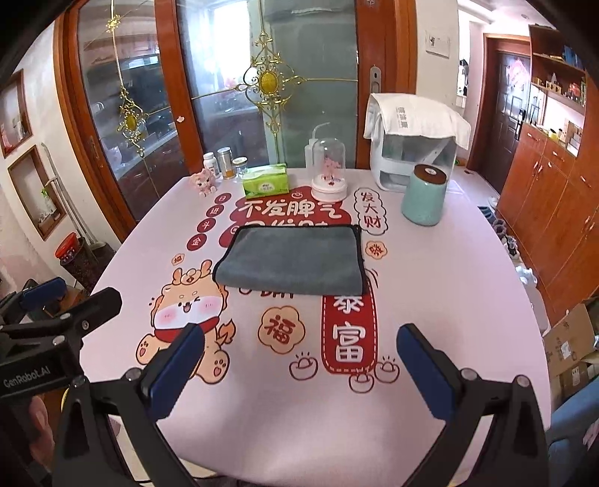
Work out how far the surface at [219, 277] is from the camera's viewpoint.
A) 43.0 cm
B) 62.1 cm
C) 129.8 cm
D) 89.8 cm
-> A
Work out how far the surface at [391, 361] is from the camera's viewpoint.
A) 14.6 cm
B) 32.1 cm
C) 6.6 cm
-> B
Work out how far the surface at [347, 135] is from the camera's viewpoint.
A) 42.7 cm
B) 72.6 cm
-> B
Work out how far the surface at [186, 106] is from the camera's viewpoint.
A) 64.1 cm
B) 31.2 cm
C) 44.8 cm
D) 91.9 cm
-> A
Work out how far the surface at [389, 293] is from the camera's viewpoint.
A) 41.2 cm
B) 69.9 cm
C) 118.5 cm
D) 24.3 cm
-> A
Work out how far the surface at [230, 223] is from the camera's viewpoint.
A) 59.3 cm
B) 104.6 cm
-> A
